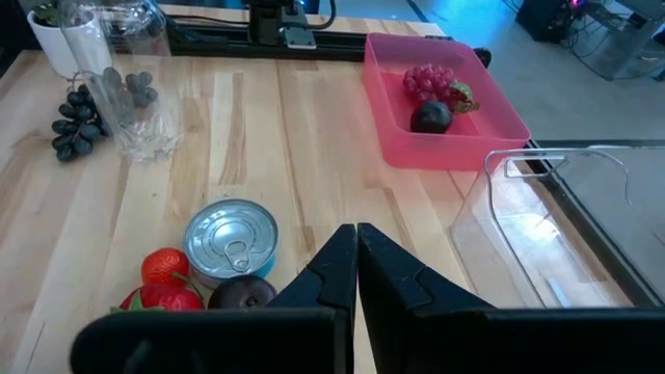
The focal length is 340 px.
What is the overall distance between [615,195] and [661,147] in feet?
7.806

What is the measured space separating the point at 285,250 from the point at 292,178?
100 millimetres

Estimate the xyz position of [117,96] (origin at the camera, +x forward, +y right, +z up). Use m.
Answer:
(0.334, -0.212, 0.087)

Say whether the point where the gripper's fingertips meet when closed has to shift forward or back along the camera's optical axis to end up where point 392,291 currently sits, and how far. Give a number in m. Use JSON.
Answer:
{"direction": "back", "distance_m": 0.044}

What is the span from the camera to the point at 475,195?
17.37 inches

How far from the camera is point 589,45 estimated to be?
2.921 m

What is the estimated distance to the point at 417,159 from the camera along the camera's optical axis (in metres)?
0.440

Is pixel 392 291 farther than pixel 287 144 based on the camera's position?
No

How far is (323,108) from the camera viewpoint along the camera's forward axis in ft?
1.688

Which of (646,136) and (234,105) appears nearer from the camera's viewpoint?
(234,105)

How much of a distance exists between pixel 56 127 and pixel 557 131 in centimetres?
245.4

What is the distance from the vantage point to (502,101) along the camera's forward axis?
1.592 ft

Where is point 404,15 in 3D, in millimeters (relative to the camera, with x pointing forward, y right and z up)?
(2963, 650, 1485)

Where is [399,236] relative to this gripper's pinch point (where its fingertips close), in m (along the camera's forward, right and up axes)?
(0.271, 0.067, -0.040)

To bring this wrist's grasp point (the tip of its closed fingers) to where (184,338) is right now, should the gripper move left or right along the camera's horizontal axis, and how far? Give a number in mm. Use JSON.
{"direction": "left", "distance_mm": 26}

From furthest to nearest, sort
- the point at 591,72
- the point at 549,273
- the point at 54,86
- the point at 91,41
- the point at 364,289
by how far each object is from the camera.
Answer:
the point at 591,72 > the point at 54,86 > the point at 549,273 > the point at 91,41 > the point at 364,289

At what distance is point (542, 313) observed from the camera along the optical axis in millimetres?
36

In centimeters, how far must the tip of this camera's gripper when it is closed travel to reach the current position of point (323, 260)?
3.3

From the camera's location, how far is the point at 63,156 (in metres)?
0.370

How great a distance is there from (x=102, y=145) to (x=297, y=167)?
0.769ft

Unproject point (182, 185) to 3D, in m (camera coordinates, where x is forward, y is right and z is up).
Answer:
(0.382, -0.168, -0.002)

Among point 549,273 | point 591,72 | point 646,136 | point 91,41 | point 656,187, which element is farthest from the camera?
point 591,72

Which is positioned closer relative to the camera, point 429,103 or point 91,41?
point 91,41

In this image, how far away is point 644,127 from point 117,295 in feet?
10.170

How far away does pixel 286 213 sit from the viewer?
0.379 m

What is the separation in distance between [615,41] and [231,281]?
3678 mm

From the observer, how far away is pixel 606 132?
218.0 cm
